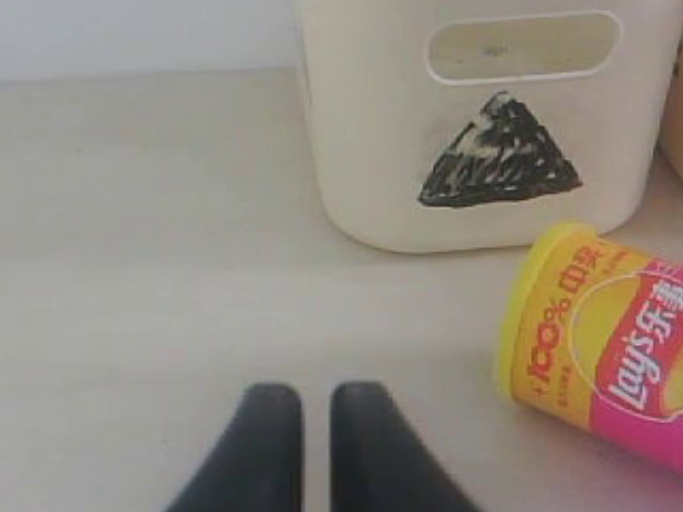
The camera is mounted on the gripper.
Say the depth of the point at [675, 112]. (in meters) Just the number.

0.518

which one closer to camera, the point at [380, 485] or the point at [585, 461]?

point at [380, 485]

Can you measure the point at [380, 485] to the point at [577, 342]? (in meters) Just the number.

0.277

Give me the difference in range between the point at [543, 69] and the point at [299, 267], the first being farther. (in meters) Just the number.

0.162

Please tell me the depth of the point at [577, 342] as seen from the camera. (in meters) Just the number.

0.358

